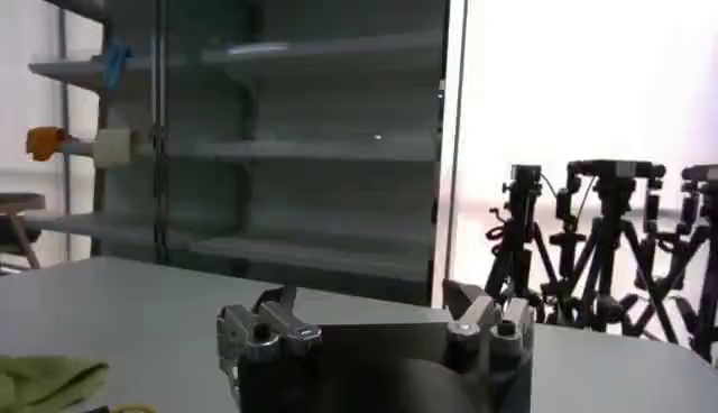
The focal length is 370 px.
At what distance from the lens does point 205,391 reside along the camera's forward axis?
0.386 meters

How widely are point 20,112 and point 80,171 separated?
628 mm

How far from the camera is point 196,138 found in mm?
1415

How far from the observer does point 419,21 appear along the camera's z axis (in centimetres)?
145.7

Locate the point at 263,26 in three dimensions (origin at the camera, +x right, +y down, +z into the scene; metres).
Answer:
(-0.453, -0.845, 1.669)

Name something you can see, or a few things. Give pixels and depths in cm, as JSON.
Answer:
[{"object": "shirt", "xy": [45, 381], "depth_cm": 39.2}]

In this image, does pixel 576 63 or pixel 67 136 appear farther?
pixel 67 136

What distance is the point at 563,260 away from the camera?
112.0 centimetres

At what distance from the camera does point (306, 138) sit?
1629mm

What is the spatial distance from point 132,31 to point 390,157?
1657 millimetres

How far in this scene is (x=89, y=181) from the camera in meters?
2.350

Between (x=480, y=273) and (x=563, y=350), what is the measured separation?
1041 mm

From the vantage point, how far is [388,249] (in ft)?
4.432

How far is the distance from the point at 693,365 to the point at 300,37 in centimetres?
165.0

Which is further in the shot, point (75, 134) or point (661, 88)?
point (75, 134)

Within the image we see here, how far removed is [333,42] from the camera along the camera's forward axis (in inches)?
46.69

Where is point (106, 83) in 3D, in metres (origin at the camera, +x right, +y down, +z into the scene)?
(-1.039, -0.524, 1.484)

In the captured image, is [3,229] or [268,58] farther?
[3,229]
